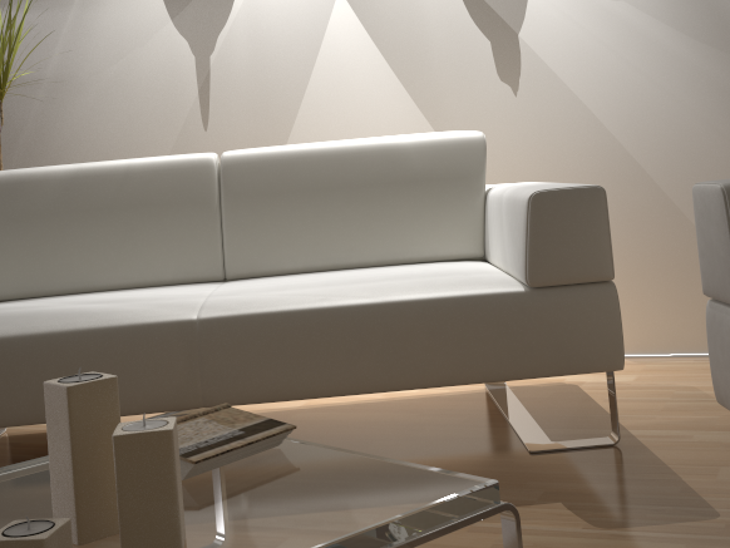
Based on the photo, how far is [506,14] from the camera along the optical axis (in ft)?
11.5

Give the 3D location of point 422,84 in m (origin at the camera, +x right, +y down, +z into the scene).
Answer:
(0.19, -0.64, 3.66)

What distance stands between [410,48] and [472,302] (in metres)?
1.57

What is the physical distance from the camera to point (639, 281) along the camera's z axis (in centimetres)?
346

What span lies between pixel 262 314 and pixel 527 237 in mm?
577

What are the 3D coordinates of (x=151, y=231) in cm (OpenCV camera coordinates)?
(-57, -11, 291)

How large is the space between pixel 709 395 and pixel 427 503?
5.70 ft

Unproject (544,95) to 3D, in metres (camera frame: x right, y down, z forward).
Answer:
(0.58, -0.57, 3.50)

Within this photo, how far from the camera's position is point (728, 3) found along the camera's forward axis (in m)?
3.24

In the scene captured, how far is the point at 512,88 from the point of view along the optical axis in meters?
3.54

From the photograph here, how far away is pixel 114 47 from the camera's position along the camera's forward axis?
13.6 ft

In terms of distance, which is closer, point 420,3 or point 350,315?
point 350,315

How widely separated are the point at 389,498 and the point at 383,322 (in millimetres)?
943

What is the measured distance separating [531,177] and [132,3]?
1.69 metres

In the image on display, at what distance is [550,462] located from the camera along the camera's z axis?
242cm

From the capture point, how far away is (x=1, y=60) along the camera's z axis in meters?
3.68

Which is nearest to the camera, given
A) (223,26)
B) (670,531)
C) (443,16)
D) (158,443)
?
(158,443)

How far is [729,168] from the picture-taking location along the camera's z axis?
10.8 feet

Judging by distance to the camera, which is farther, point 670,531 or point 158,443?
point 670,531

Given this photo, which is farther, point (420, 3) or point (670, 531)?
point (420, 3)

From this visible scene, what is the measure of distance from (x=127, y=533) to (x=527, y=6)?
263 centimetres

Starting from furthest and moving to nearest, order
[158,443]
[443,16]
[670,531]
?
1. [443,16]
2. [670,531]
3. [158,443]

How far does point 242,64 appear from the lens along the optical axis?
12.9 feet
